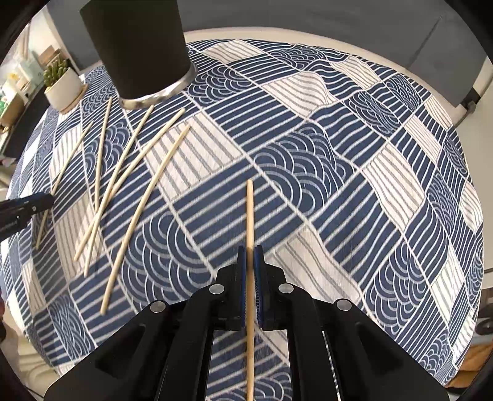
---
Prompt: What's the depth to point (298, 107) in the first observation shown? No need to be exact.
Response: Estimated at 0.18 m.

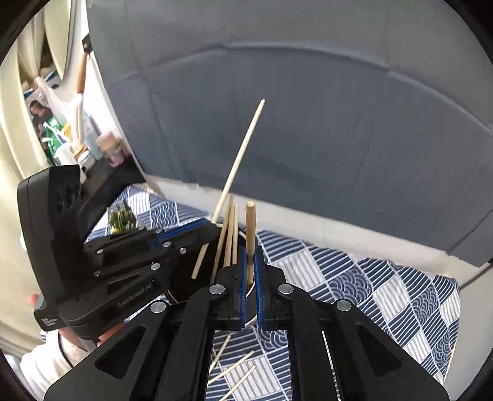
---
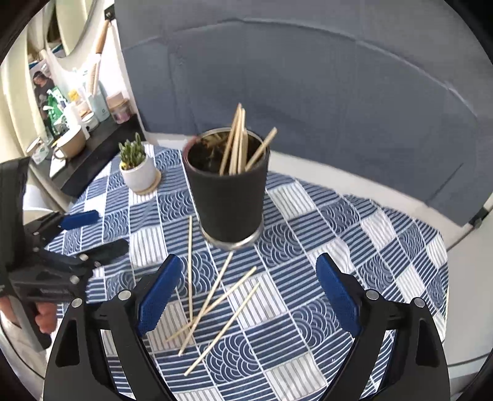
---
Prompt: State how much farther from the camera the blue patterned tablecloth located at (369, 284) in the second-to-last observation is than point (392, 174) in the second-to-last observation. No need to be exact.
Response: It's 0.05 m farther away.

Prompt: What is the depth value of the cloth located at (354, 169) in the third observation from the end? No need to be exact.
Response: Estimated at 0.15 m.

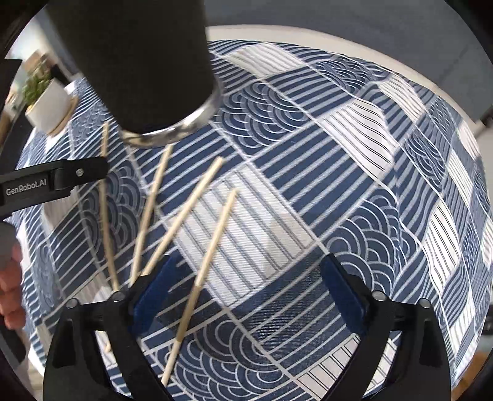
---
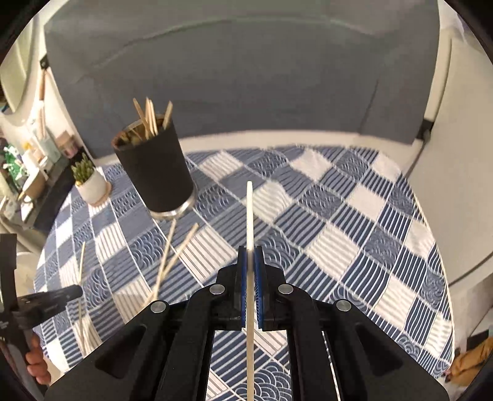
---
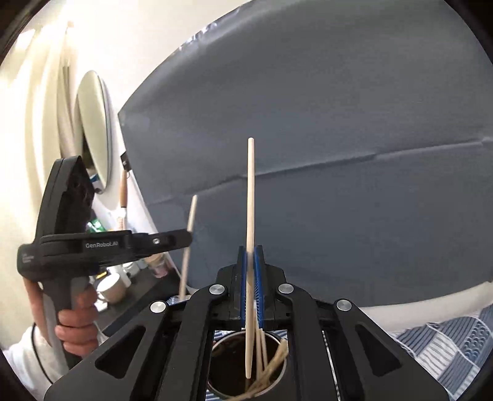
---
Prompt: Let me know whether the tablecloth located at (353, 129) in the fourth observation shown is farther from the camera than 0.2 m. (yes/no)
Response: no

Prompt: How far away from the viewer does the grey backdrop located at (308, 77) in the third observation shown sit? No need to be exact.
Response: 0.28 m.

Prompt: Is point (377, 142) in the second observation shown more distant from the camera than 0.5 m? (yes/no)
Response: no

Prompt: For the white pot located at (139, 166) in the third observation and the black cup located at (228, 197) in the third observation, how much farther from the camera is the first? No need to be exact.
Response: It's 0.12 m farther away.

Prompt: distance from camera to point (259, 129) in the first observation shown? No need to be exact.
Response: Somewhere near 0.17 m.

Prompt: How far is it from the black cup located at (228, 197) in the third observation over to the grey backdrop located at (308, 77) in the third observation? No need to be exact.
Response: Straight line: 0.28 m.

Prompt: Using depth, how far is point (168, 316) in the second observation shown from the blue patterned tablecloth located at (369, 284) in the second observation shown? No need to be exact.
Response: Around 0.36 m, point to point.

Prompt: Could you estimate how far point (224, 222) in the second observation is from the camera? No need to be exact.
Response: Looks like 0.20 m.

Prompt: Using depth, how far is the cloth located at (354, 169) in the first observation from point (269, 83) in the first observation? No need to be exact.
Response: roughly 0.14 m

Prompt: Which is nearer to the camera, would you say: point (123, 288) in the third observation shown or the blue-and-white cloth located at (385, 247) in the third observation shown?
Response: Pretty sure it's point (123, 288) in the third observation shown.

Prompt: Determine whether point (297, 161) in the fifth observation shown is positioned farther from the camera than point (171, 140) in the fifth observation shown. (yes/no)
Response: yes

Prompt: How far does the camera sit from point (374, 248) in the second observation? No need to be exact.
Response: Maybe 0.33 m.

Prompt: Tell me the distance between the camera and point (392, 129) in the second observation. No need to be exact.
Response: Its depth is about 0.18 m.

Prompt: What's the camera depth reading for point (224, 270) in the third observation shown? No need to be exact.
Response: Depth: 0.29 m.

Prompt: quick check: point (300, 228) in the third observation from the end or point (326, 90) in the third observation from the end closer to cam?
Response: That would be point (300, 228) in the third observation from the end.

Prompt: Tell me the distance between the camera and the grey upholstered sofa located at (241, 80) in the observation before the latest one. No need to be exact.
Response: I'd say 0.37 m.

